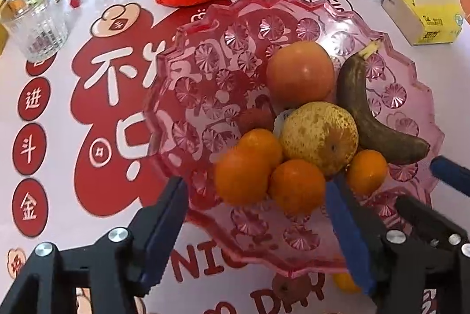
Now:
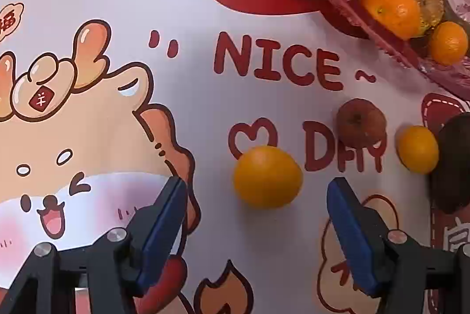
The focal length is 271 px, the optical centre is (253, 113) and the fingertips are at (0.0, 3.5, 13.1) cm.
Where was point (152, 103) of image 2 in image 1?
[148, 313]
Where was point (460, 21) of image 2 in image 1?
[380, 134]
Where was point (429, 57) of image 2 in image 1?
[351, 189]
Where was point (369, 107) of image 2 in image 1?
[292, 278]
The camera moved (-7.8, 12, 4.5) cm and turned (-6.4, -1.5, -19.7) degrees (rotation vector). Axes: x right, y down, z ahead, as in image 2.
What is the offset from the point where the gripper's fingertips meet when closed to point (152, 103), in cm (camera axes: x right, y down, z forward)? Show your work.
Match in image 1: (148, 313)
Lens distortion: too large to triangulate
Estimated depth ≈ 15.1 cm
Right of the camera ≈ -5.9 cm
Down from the camera ≈ -0.6 cm
From the fingertips = (right, down, depth) − fingertips = (-5.9, -0.6, 15.1) − (0.0, 3.5, 13.1) = (-5.9, -4.1, 2.0) cm
Is that point where the fingertips would close? no
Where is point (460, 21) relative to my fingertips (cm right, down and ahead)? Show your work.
Match in image 1: (380, 134)
Lens distortion: too large to triangulate
Estimated depth ≈ 18.8 cm
Right of the camera ≈ 19.5 cm
Down from the camera ≈ -8.7 cm
From the fingertips = (right, down, depth) − fingertips = (19.5, -8.7, 18.8) − (0.0, 3.5, 13.1) = (19.5, -12.2, 5.7) cm
Is that point where the fingertips would close? no
